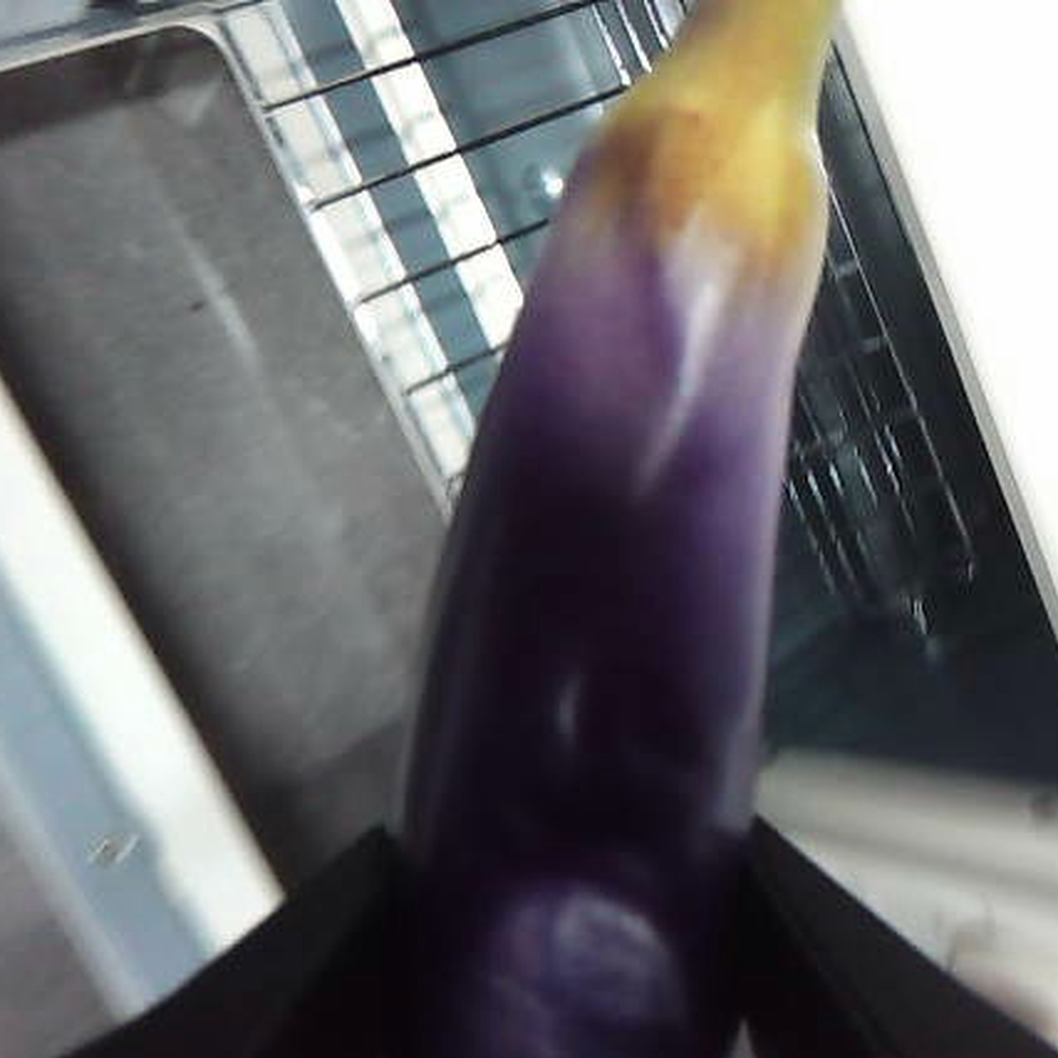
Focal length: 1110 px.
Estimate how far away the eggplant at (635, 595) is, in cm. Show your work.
Real size ≈ 3.0 cm
Edge pixels: (447, 573), (769, 611)
Size in pixels = √((769 − 447)² + (611 − 573)²) = 324 px
Distance from the camera = focal length × real size / size in pixels = 1110 × 3.0 / 324 = 10.3 cm
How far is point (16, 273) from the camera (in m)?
0.295
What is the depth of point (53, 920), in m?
0.294
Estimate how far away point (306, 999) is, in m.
0.087
